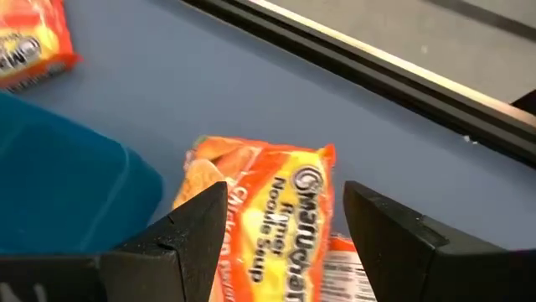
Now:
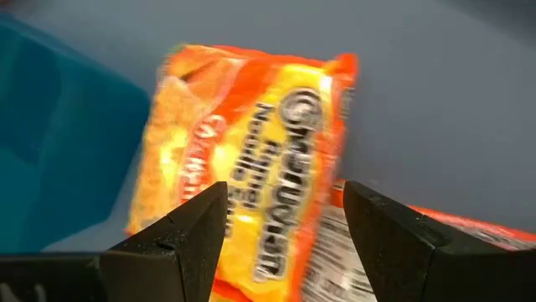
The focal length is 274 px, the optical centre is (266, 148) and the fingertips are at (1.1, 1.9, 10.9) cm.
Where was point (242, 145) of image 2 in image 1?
[266, 208]
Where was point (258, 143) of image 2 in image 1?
[276, 206]
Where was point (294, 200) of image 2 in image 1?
[308, 244]
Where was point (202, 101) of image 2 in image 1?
[229, 177]
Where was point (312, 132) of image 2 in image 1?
[316, 194]
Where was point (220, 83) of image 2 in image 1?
[243, 164]
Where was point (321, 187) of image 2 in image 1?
[324, 233]
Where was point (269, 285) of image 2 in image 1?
out of view
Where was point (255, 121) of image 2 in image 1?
[273, 189]
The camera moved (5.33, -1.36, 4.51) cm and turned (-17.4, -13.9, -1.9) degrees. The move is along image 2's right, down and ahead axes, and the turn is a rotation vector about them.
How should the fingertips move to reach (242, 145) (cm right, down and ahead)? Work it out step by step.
Match in image 1: (266, 208)
Lens distortion: small
Corrected for the turn = (266, 208) rotated by (17.4, 13.9, 1.9) degrees = (333, 125)
Disparity in x = 333 − 242 = 91 px
Pixels from centre = 333 − 266 = 67 px
Depth = (focal length × move right − pixels from centre × move ahead) / disparity = (274 × 5.33 − 67 × 4.51) / 91 = (1460.42 − 302.17) / 91 = 1158.25 / 91 = 12.7 cm
Right of the camera = (x − centre x) × depth / focal length = (242 − 266) × 12.7 / 274 = -1.1 cm
Down from the camera = (y − centre y) × depth / focal length = (145 − 148) × 12.7 / 274 = -0.1 cm
Offset = (right, down, depth) − fingertips = (-1.1, -0.1, 12.7) − (1.1, 1.9, 10.9) = (-2.2, -2.0, 1.8) cm
Would the fingertips close on that exact spot? no
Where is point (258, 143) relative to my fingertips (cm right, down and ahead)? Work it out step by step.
Match in image 1: (276, 206)
Lens distortion: small
Corrected for the turn = (276, 206) rotated by (17.4, 13.9, 1.9) degrees = (344, 124)
Disparity in x = 344 − 258 = 86 px
Pixels from centre = 344 − 266 = 78 px
Depth = (focal length × move right − pixels from centre × move ahead) / disparity = (274 × 5.33 − 78 × 4.51) / 86 = (1460.42 − 351.78) / 86 = 1108.64 / 86 = 12.9 cm
Right of the camera = (x − centre x) × depth / focal length = (258 − 266) × 12.9 / 274 = -0.4 cm
Down from the camera = (y − centre y) × depth / focal length = (143 − 148) × 12.9 / 274 = -0.2 cm
Offset = (right, down, depth) − fingertips = (-0.4, -0.2, 12.9) − (1.1, 1.9, 10.9) = (-1.5, -2.1, 2.0) cm
Would the fingertips close on that exact spot? no
